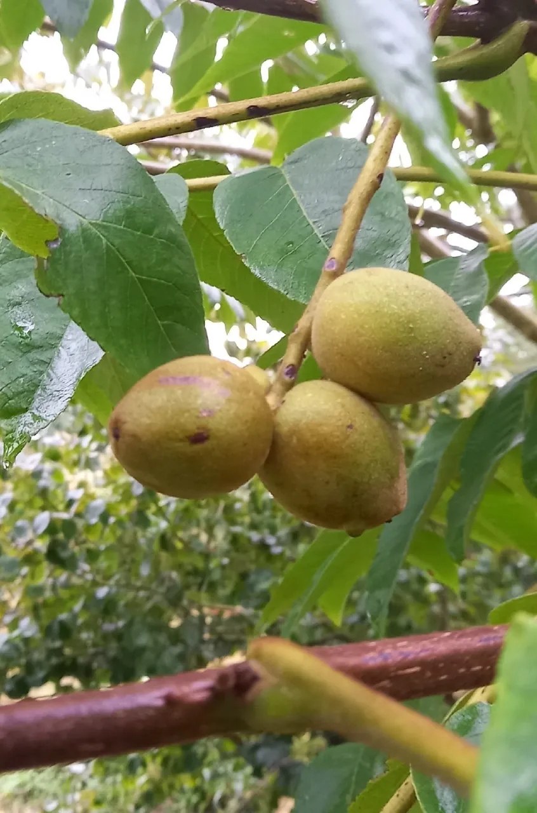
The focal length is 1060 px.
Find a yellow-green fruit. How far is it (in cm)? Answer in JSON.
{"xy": [393, 336], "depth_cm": 31.7}
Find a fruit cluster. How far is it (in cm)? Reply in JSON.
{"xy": [313, 418], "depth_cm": 30.7}
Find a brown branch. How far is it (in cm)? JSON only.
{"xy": [324, 94], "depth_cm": 38.3}
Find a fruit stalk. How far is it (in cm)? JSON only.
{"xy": [336, 255], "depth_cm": 33.0}
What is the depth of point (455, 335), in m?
0.324
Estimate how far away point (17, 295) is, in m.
0.373
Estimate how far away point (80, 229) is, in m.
0.333
